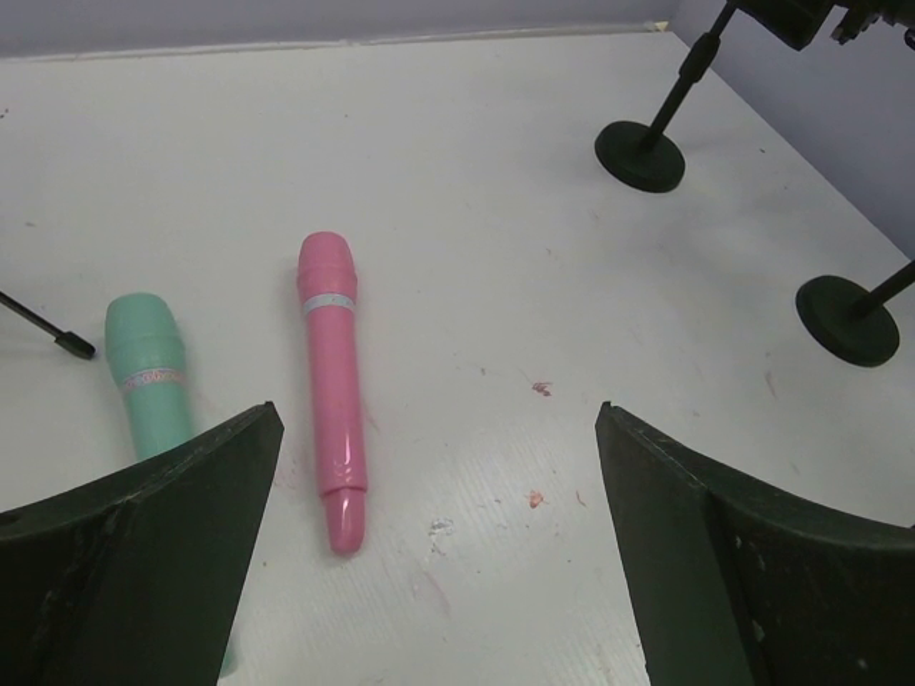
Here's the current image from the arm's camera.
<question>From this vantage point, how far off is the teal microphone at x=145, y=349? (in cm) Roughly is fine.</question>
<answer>About 35cm.</answer>
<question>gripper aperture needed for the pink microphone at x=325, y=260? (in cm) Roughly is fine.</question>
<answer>The pink microphone at x=325, y=260: about 3cm.</answer>
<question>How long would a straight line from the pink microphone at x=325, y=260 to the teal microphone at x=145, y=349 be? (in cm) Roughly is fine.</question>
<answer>I get 13cm.</answer>
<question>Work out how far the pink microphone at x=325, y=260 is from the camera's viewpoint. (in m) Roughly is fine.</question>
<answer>The pink microphone at x=325, y=260 sits about 0.41m away.</answer>
